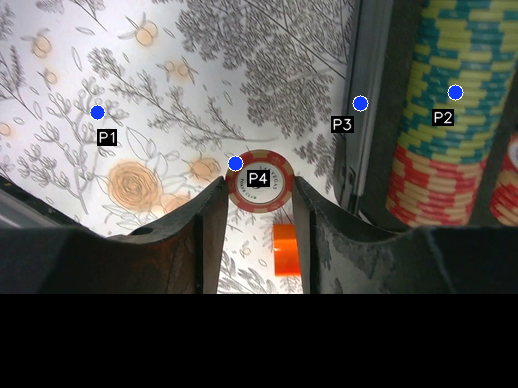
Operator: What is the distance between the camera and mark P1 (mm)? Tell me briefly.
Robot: Roughly 177 mm from the viewpoint.
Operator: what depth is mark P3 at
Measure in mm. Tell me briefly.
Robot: It's about 126 mm away.
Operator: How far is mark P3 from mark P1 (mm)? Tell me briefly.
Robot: That's roughly 166 mm.
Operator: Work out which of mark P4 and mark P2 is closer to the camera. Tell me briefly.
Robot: The closer one is mark P2.
